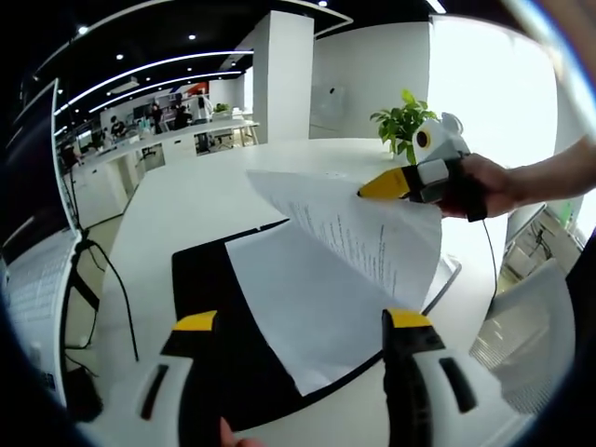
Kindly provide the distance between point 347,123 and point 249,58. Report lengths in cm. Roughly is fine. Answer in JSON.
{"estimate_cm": 473}
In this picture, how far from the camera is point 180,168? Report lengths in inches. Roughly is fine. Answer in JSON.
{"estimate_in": 29}
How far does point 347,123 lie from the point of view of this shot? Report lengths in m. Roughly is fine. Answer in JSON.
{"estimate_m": 2.85}
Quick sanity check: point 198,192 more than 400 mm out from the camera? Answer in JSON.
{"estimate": true}
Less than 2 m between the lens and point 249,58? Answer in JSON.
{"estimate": false}
